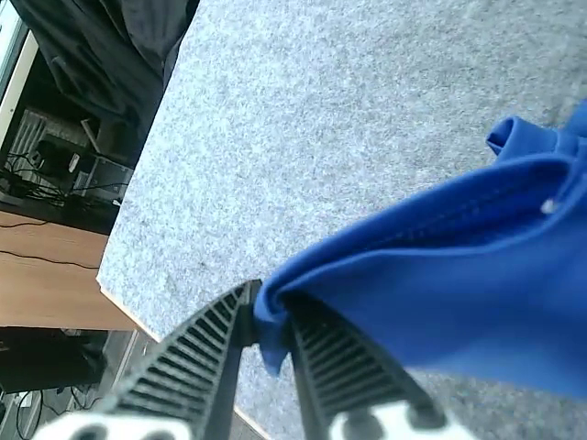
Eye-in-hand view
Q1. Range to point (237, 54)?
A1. 392 millimetres, roughly.

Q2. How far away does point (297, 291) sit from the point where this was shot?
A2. That's 125 millimetres.

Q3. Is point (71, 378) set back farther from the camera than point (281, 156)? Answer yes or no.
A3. Yes.

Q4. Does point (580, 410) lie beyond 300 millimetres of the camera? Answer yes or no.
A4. No.

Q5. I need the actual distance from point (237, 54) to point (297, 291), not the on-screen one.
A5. Just about 326 millimetres.

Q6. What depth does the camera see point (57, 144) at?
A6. Estimated at 1386 millimetres.

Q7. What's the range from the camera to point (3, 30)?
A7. Close to 888 millimetres.

